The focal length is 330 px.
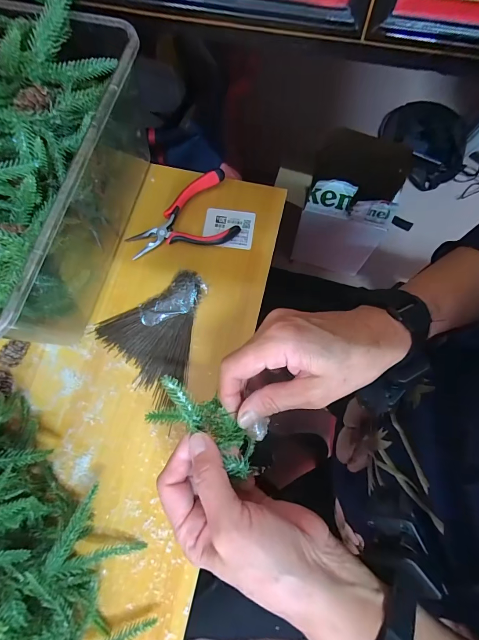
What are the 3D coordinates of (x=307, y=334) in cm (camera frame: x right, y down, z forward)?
(4.5, 0.9, 21.7)

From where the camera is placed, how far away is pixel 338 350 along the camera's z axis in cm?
21.5

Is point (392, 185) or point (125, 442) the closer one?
point (125, 442)

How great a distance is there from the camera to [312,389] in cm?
21.9

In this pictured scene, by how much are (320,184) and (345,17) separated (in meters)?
0.40

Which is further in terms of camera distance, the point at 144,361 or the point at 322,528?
the point at 144,361

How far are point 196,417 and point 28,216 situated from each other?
0.21 metres

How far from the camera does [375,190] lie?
101.9cm

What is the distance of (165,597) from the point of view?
0.30 m

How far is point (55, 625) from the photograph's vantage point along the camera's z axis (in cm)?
26.1

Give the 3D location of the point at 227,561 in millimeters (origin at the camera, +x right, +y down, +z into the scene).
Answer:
(-7, 132, 181)

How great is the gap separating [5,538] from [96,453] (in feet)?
0.30

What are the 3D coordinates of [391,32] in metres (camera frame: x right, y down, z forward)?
(0.123, -0.232, 0.266)

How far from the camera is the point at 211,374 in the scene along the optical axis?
1.156 feet

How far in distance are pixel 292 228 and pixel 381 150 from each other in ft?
1.28

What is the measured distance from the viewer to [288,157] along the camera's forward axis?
3.064 ft

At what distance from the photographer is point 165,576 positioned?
303mm

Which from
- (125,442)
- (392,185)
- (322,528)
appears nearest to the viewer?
(322,528)

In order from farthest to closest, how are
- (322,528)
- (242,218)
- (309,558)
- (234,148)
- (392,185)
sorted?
(392,185) > (234,148) > (242,218) > (322,528) > (309,558)

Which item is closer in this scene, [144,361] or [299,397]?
[299,397]

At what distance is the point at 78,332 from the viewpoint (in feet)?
1.19

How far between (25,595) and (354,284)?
2.869ft

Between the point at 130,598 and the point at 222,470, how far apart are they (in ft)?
0.67
